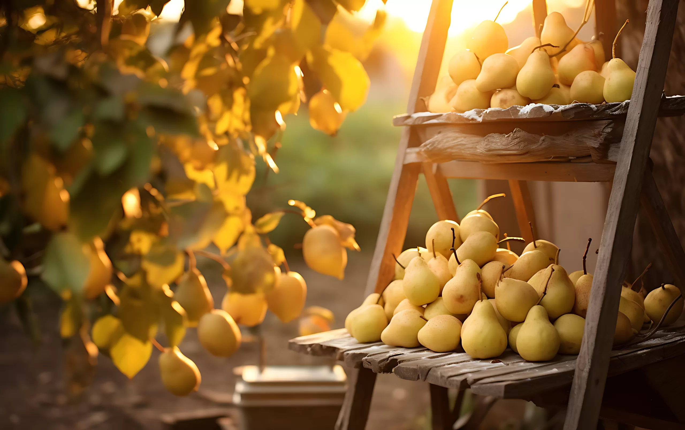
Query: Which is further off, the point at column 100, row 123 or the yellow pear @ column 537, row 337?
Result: the yellow pear @ column 537, row 337
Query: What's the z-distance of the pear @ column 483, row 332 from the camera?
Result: 1.40 metres
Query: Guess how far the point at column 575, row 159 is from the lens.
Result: 1.50 metres
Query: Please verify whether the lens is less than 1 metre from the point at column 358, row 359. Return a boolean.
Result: false
